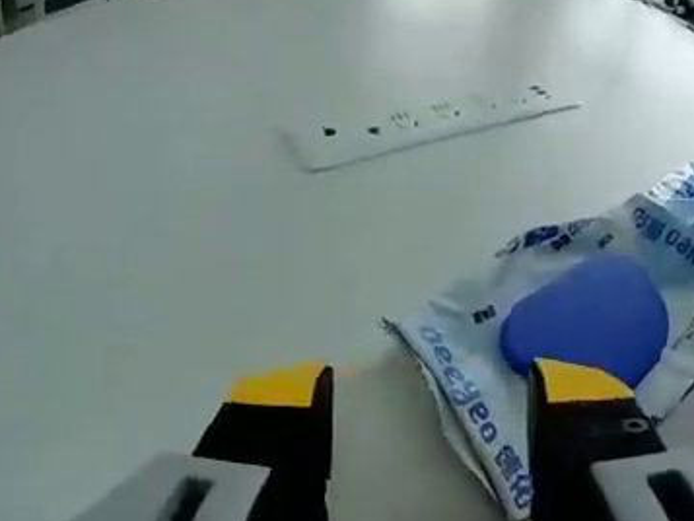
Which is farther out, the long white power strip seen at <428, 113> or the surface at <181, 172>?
the long white power strip seen at <428, 113>
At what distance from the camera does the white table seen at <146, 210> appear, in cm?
approximately 24.1 centimetres
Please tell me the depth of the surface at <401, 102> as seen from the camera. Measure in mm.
approximately 328 millimetres
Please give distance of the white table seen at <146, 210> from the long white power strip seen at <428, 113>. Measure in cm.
approximately 23.2 centimetres
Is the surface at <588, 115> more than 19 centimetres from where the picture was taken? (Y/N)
Y
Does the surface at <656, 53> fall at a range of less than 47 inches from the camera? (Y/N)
Y
